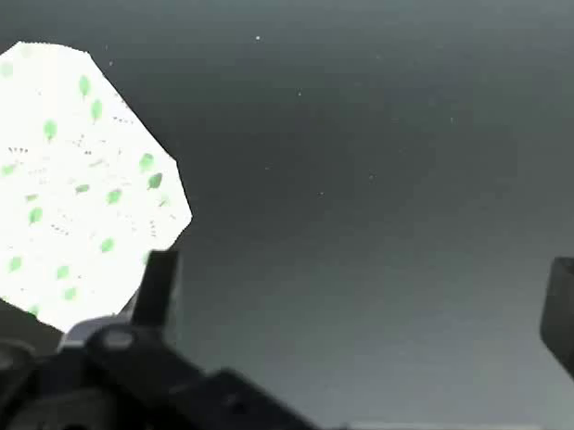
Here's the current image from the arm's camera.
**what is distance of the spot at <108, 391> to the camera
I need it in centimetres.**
10.6cm

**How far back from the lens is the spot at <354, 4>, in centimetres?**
54.8cm

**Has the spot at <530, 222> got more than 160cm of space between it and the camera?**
no

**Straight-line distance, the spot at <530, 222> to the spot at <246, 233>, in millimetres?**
269mm

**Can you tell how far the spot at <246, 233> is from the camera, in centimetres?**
63.1cm

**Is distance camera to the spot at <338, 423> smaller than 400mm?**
no

